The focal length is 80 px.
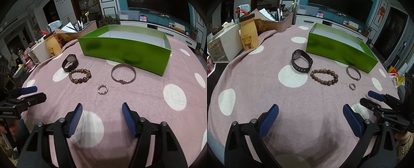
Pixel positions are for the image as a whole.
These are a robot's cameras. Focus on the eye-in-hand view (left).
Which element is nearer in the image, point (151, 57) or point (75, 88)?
point (151, 57)

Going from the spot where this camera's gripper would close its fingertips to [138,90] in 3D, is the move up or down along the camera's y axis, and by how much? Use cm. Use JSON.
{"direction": "up", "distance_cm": 2.2}

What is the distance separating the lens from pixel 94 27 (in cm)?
46.0

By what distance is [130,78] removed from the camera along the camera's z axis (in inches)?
6.85

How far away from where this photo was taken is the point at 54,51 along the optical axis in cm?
34.8

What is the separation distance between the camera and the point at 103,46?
20.5 centimetres

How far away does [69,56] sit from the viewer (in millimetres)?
254

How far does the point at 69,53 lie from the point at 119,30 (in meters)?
0.267

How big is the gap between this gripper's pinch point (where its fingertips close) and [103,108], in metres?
0.015

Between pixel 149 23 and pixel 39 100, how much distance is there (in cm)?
194.9

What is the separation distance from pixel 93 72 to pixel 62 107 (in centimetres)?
12.0

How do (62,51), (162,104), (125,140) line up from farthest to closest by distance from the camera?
(62,51), (162,104), (125,140)

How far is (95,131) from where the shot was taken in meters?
0.116

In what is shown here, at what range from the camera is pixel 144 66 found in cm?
17.3

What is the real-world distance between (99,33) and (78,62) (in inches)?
6.89

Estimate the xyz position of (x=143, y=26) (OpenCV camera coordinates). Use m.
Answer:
(0.875, -1.219, 1.188)

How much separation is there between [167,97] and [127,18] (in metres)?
1.860

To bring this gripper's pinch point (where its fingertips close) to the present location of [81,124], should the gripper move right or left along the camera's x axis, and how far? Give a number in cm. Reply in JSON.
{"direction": "left", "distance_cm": 3.9}

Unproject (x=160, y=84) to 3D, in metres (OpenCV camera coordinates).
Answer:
(0.132, 0.002, 0.145)

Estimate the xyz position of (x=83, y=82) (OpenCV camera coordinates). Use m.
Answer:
(-0.048, -0.005, 0.196)

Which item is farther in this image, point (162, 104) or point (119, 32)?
point (119, 32)

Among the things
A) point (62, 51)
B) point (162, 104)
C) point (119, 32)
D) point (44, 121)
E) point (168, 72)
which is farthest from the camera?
point (62, 51)

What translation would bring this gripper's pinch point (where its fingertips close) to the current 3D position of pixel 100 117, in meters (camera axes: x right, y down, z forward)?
(-0.005, 0.022, 0.002)

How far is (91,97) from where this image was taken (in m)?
0.161

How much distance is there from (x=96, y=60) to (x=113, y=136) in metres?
0.213

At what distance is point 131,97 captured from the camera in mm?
144

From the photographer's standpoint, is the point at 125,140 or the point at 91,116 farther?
the point at 91,116
